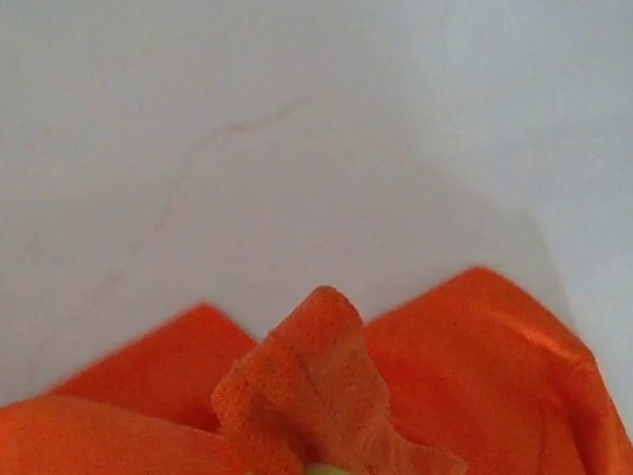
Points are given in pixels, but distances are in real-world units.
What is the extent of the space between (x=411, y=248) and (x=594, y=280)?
0.267 ft

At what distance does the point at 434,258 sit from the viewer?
29.0 cm

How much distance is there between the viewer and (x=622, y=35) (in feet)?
0.994

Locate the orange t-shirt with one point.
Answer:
[314, 382]

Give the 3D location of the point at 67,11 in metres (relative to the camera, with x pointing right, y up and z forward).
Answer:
(-0.138, 0.125, 0.345)

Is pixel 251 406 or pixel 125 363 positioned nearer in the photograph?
pixel 251 406

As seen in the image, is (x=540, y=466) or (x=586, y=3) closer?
(x=540, y=466)

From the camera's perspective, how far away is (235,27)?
329 mm

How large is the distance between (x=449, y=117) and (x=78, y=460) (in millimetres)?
236

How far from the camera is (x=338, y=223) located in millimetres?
299

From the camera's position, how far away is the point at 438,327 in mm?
276

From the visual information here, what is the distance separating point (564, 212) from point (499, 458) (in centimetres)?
11.4

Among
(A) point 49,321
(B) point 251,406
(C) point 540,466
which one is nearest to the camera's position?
(B) point 251,406

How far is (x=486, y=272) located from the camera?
28.4 cm

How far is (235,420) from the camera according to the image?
0.083m

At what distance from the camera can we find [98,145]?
324 millimetres

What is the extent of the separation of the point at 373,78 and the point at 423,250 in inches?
3.55

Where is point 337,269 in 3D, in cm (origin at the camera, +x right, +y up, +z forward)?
(0.9, -1.5, 29.4)
